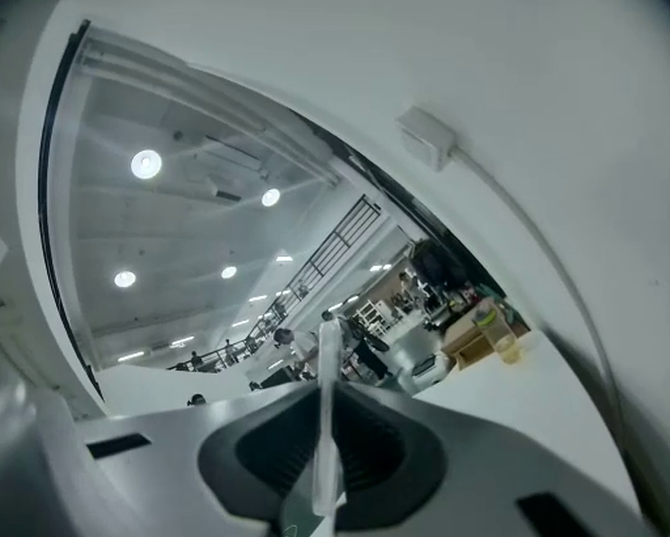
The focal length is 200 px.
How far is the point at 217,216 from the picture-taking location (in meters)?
5.049

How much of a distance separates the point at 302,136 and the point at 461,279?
4.184m

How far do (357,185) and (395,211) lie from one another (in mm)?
1251

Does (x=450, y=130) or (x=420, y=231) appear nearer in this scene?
(x=450, y=130)

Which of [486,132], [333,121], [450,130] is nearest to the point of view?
[486,132]

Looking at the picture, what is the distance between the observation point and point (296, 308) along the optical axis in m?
6.754

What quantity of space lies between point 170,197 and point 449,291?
6.056 m

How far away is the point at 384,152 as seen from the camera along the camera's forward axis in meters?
0.607

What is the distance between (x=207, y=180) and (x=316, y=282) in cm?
438.5

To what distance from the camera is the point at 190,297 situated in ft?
21.313

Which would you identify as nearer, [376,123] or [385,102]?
[385,102]

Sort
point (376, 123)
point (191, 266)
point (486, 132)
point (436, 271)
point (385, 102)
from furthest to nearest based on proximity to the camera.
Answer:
point (191, 266), point (436, 271), point (376, 123), point (385, 102), point (486, 132)

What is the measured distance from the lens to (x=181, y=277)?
219.54 inches

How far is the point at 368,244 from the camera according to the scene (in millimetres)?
5724

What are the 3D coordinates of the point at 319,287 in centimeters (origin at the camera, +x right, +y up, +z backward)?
(-49.3, -62.0, -640.1)

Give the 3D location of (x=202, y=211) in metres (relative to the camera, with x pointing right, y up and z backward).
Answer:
(-3.508, 1.561, -4.578)

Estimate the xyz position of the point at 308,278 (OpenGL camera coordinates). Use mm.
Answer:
(-947, -343, -6899)

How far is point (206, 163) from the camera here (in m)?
3.594

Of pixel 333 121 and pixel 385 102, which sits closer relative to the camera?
pixel 385 102

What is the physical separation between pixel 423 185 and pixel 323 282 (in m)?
5.844

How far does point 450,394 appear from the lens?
42.3cm

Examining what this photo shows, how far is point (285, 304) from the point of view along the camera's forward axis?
285.21 inches

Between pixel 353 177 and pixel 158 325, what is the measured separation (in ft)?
29.347
